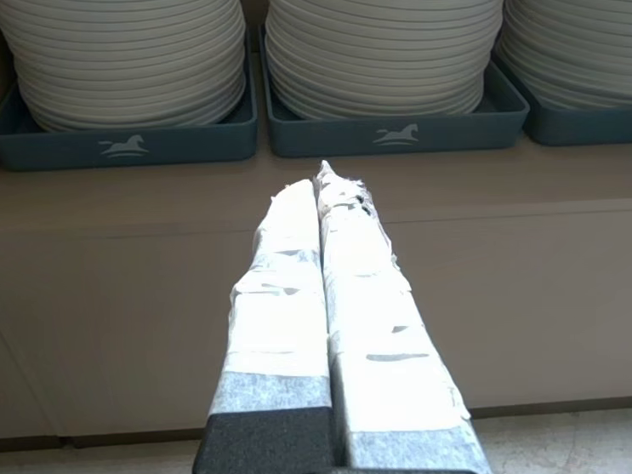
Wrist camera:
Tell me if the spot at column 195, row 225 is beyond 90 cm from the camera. no
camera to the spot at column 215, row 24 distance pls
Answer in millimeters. ~490 mm
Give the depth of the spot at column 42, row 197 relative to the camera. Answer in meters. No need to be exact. ~0.48 m
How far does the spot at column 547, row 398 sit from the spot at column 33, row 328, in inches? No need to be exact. ~25 in
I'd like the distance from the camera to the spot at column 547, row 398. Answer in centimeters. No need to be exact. ~73 cm
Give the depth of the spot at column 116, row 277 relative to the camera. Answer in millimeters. ~493 mm
